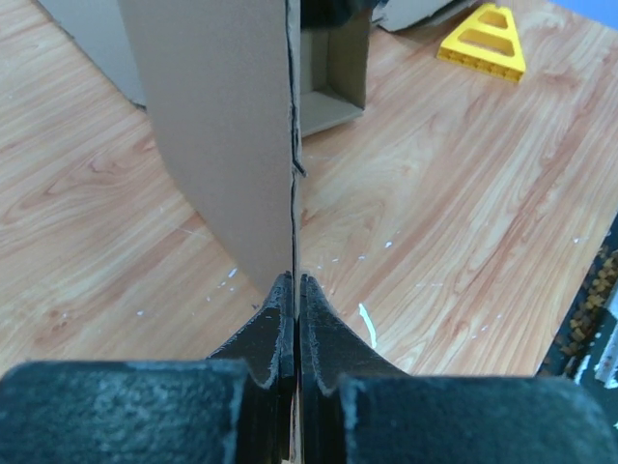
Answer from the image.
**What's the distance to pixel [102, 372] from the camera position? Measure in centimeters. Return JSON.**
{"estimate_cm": 3.3}

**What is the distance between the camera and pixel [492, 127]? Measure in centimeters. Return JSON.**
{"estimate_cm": 42.5}

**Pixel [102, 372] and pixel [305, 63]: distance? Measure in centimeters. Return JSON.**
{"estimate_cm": 40.7}

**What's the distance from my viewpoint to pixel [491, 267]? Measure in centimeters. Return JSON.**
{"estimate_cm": 33.5}

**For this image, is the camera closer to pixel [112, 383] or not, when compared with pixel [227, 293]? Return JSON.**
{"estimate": true}

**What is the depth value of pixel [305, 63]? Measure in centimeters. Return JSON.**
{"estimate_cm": 40.1}

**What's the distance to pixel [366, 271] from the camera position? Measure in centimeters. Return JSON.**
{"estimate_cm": 32.3}

